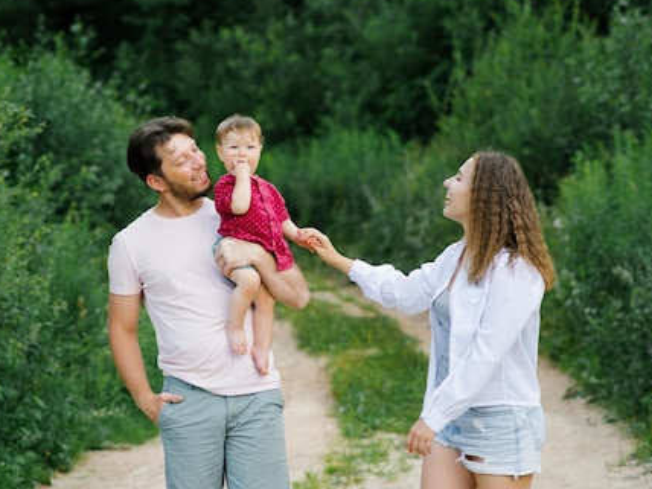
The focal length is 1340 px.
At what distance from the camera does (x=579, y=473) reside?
8023 millimetres

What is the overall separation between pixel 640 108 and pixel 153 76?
40.4 ft

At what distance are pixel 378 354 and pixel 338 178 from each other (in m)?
5.14

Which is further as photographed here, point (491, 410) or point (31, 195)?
point (31, 195)

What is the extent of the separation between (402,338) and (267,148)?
8731mm

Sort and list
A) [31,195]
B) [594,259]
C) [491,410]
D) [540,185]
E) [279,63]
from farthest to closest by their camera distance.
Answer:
1. [279,63]
2. [540,185]
3. [594,259]
4. [31,195]
5. [491,410]

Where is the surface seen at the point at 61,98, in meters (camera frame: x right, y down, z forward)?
(-2.57, -1.42, 12.97)

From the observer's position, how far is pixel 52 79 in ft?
43.2

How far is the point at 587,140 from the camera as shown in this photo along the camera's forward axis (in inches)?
531

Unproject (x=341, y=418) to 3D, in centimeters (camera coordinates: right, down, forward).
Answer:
(11, 122, 944)

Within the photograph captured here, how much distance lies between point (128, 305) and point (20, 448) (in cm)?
390

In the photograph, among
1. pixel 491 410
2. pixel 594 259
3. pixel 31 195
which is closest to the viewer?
pixel 491 410

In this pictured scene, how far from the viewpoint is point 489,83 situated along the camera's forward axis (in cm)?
1533

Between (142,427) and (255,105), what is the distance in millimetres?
12373

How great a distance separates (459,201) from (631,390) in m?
5.04

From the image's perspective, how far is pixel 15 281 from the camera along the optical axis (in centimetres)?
767

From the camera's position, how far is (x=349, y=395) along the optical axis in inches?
392

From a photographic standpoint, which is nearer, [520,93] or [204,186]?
[204,186]

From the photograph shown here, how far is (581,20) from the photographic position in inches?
717

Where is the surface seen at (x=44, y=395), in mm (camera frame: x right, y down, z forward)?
(-1804, 968, 8572)

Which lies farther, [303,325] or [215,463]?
[303,325]

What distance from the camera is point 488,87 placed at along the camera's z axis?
15330 millimetres

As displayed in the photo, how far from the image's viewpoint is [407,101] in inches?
712
